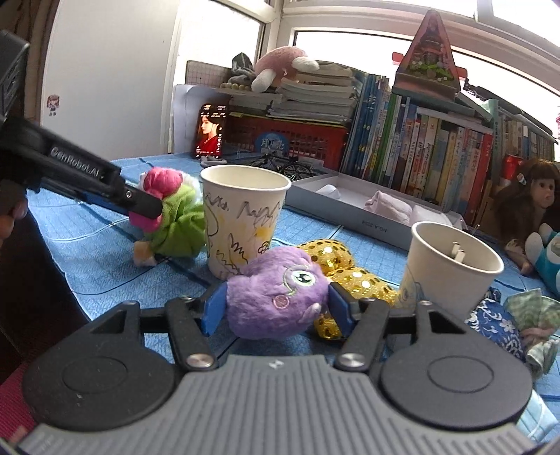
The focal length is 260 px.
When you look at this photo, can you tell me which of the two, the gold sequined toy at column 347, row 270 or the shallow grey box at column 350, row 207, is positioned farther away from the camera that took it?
the shallow grey box
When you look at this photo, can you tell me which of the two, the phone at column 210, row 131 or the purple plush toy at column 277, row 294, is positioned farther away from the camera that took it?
the phone
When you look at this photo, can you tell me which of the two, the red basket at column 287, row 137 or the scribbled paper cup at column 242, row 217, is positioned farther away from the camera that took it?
the red basket
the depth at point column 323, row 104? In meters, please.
0.575 m
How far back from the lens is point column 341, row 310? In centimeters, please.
10.4 cm
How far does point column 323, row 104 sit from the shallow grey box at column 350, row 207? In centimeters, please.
33.9 cm
